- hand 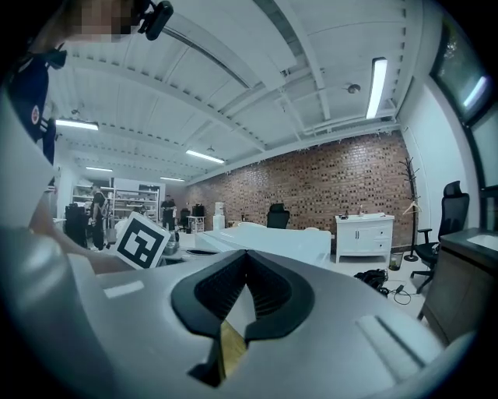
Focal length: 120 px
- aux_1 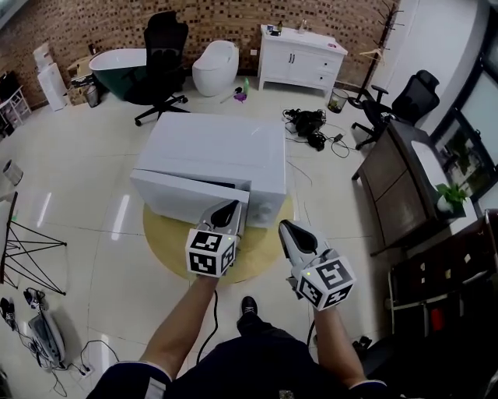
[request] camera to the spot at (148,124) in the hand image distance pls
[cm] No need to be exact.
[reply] approximately 191 centimetres
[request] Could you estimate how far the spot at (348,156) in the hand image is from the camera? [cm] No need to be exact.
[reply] approximately 200 centimetres
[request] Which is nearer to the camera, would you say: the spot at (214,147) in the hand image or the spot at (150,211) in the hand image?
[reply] the spot at (214,147) in the hand image
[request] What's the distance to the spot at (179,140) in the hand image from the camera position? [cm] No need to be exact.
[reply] approximately 277 centimetres
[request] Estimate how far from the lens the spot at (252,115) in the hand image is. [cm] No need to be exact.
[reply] approximately 216 centimetres
